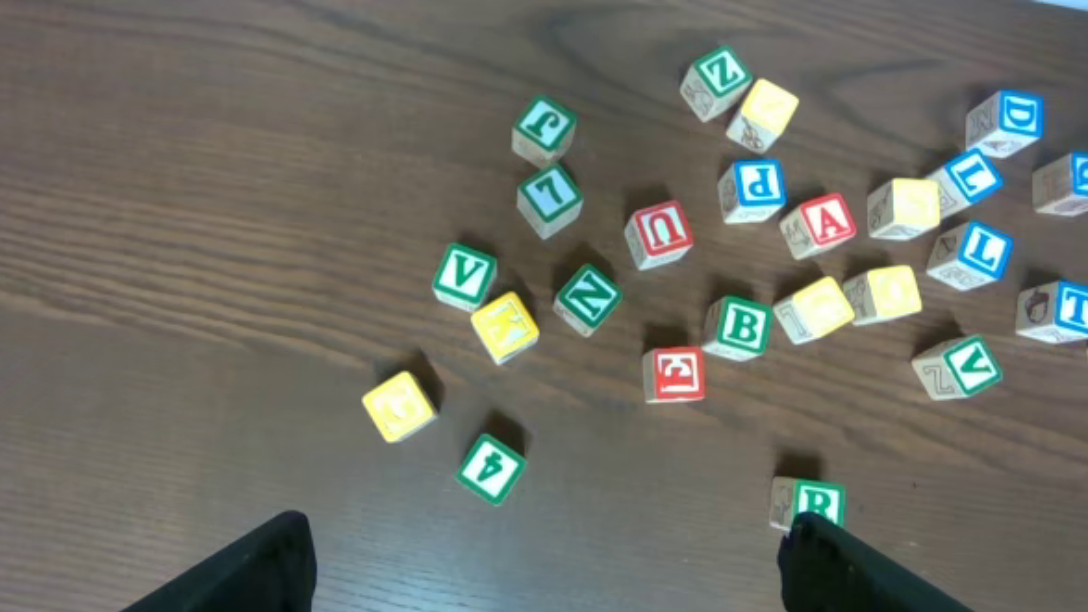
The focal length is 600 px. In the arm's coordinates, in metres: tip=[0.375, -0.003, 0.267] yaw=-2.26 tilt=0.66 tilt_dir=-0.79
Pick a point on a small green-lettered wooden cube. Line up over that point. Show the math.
Small green-lettered wooden cube: at (492, 470)
Where the gripper would land: (506, 482)
Offset right in the image ≈ -0.008 m
Offset up in the image ≈ 0.006 m
Image right, in the arm's axes = (cos(yaw), sin(yaw)) = (cos(-2.26), sin(-2.26)) = (-0.636, -0.772)
Image up, in the arm's axes = (-sin(yaw), cos(yaw)) = (0.772, -0.636)
Move = offset right × image right + offset up × image up = -0.008 × (-0.636, -0.772) + 0.006 × (0.772, -0.636) = (0.010, 0.002) m
Target = tip + move = (0.375, -0.003) + (0.010, 0.002) = (0.385, -0.001) m
Distance to move = √(0.010² + 0.002²) = 0.010 m
Lined up before moving (within 0.02 m)? 0.010 < 0.02, so yes
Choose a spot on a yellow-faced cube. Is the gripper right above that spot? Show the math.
Yellow-faced cube: at (505, 325)
Where the gripper would land: (506, 482)
Offset right in the image ≈ -0.003 m
Offset up in the image ≈ 0.088 m
Image right, in the arm's axes = (cos(yaw), sin(yaw)) = (cos(-2.26), sin(-2.26)) = (-0.636, -0.772)
Image up, in the arm's axes = (-sin(yaw), cos(yaw)) = (0.772, -0.636)
Move = offset right × image right + offset up × image up = -0.003 × (-0.636, -0.772) + 0.088 × (0.772, -0.636) = (0.070, -0.054) m
Target = tip + move = (0.375, -0.003) + (0.070, -0.054) = (0.445, -0.057) m
Distance to move = √(0.070² + (-0.054)²) = 0.088 m
Lined up (within 0.02 m)? 0.088 ≥ 0.02, so no
